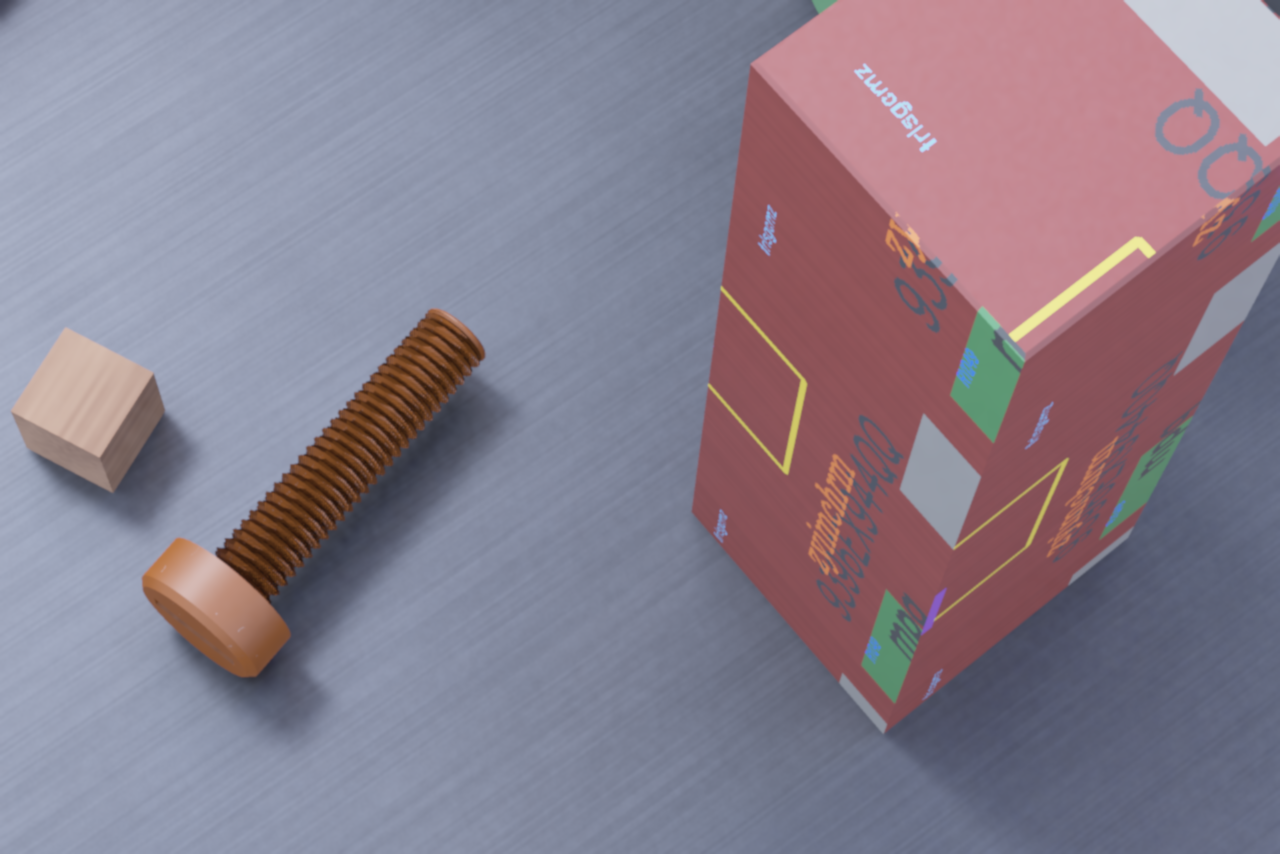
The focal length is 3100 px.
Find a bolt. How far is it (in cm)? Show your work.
Position in the image: (307, 502)
Edges: (186, 639), (465, 326)
Size in pixels = √((465 − 186)² + (639 − 326)²) = 419 px
Real size ≈ 8.6 cm
Depth = focal length × real size ÷ size in pixels = 3100 × 8.6 ÷ 419 = 63.6 cm
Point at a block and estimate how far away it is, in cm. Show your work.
Position in the image: (88, 409)
Edges: (34, 375), (143, 444)
Size in pixels = √((143 − 34)² + (444 − 375)²) = 129 px
Real size ≈ 2.7 cm
Depth = focal length × real size ÷ size in pixels = 3100 × 2.7 ÷ 129 = 64.9 cm
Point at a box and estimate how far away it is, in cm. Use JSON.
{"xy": [975, 307], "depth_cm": 44.9}
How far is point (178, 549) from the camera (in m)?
0.61
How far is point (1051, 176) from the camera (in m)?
0.46
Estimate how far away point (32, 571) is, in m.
0.64
